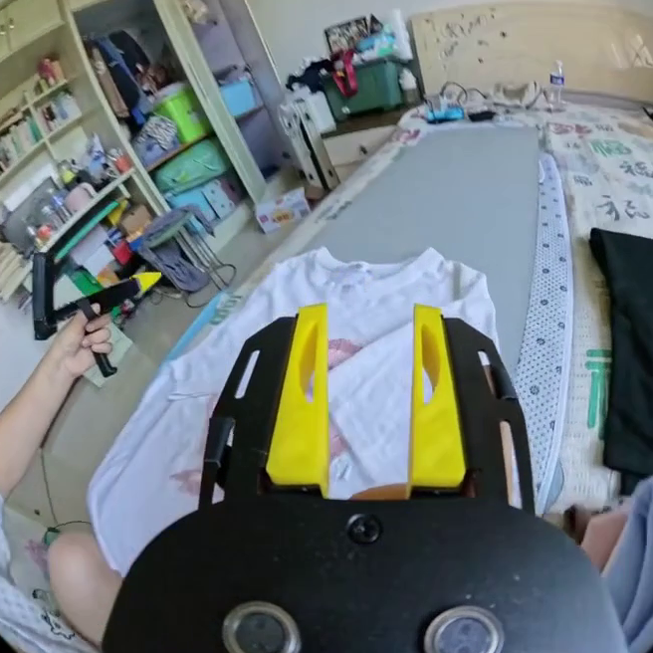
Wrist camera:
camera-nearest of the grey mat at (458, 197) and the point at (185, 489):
The point at (185, 489).
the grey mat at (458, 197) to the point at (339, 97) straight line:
224 cm.
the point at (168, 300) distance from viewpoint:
294 cm.
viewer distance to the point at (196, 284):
268 cm.
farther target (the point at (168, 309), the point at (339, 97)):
The point at (168, 309).
